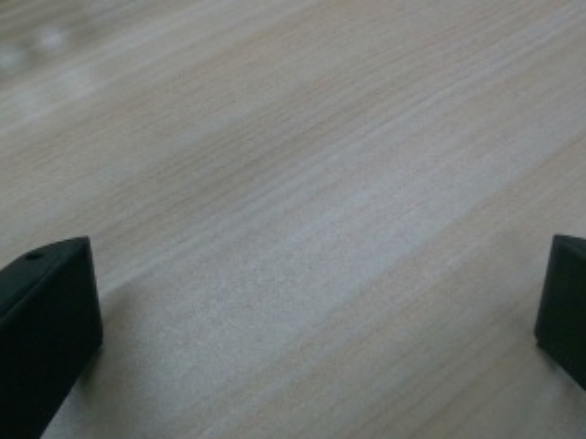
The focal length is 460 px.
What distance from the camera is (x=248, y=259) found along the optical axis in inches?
4.33

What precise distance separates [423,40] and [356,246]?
0.252 feet

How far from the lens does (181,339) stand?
0.10 m

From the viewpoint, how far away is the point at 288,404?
95mm

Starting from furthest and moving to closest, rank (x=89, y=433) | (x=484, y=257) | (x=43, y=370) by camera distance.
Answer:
(x=484, y=257) → (x=89, y=433) → (x=43, y=370)

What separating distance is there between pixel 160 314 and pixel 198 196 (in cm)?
3.2

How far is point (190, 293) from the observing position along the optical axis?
0.347 ft

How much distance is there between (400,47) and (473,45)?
0.02 metres

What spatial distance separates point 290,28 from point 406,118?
4.9 cm

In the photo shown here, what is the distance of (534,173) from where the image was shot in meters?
0.12

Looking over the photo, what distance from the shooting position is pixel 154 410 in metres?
0.09

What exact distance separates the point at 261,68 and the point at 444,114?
56mm

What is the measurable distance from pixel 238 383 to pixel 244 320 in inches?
0.54

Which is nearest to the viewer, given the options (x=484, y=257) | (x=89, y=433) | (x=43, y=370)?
(x=43, y=370)

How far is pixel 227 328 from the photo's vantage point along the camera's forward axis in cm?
10.2

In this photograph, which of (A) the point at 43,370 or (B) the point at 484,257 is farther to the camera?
(B) the point at 484,257

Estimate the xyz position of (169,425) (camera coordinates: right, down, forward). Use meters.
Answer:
(-0.025, 0.042, 0.093)

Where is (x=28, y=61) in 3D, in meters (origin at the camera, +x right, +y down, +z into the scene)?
(-0.081, -0.048, 0.137)

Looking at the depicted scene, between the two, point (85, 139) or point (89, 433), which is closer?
point (89, 433)

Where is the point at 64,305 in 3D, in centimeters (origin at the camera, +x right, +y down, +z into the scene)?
(-3.8, 1.4, 7.4)

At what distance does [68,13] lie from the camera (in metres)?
0.15

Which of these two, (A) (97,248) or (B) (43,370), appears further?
(A) (97,248)

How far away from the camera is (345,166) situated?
123 mm
